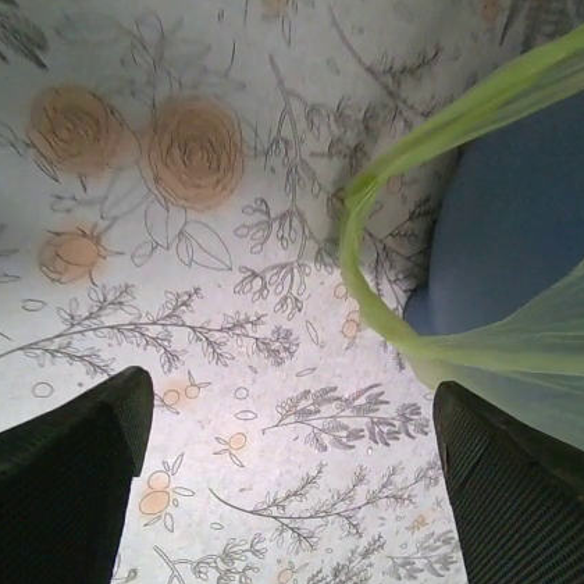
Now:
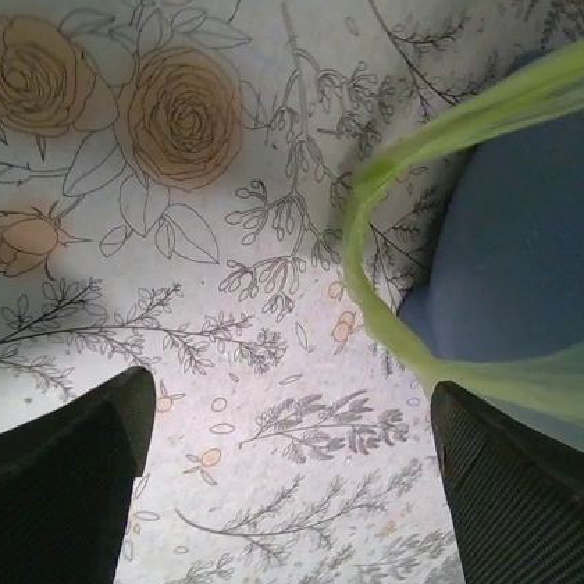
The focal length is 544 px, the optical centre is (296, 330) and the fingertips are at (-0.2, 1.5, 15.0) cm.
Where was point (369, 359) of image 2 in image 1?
[380, 355]
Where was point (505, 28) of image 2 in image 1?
[481, 53]
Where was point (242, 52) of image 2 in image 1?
[239, 96]
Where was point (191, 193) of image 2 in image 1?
[204, 212]
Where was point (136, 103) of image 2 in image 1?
[155, 144]
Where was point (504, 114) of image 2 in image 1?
[464, 126]
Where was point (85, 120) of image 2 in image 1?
[116, 159]
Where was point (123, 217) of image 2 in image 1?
[149, 234]
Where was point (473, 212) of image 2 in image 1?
[458, 214]
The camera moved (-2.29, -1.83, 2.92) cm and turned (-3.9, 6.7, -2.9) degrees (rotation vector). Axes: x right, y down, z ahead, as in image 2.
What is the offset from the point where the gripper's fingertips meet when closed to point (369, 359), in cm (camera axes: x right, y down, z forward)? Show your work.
In image 1: (380, 355)
Lens distortion: small
Corrected for the turn = (380, 355) rotated by (3.9, -6.7, 2.9) degrees = (315, 320)
Shift in x = 315 - 369 = -54 px
Pixels from centre = 315 - 296 = 19 px
Depth = (focal length · move right - pixels from centre · move ahead) / shift = (544 · (-2.29) - 19 · 2.92) / (-54) = (-1245.76 - 55.48) / (-54) = -1301.24 / (-54) = 24.1 cm
Right of the camera = (x - centre x) · depth / focal length = (369 - 296) · 24.1 / 544 = 3.2 cm
Down from the camera = (y - centre y) · depth / focal length = (359 - 330) · 24.1 / 544 = 1.3 cm
Offset = (right, down, depth) - fingertips = (3.2, 1.3, 24.1) - (-0.2, 1.5, 15.0) = (3.4, -0.2, 9.1) cm
If I closed now, would that point be between the fingertips? no
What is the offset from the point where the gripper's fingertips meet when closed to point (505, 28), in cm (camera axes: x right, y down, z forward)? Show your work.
In image 1: (481, 53)
Lens distortion: small
Corrected for the turn = (481, 53) rotated by (3.9, -6.7, 2.9) degrees = (432, 23)
Shift in x = 432 - 505 = -73 px
Pixels from centre = 432 - 296 = 136 px
Depth = (focal length · move right - pixels from centre · move ahead) / shift = (544 · (-2.29) - 136 · 2.92) / (-73) = (-1245.76 - 397.12) / (-73) = -1642.88 / (-73) = 22.5 cm
Right of the camera ≈ 8.8 cm
Down from the camera ≈ -12.6 cm
Offset = (right, down, depth) - fingertips = (8.8, -12.6, 22.5) - (-0.2, 1.5, 15.0) = (9.0, -14.1, 7.5) cm
If I closed now, would that point be between the fingertips? no
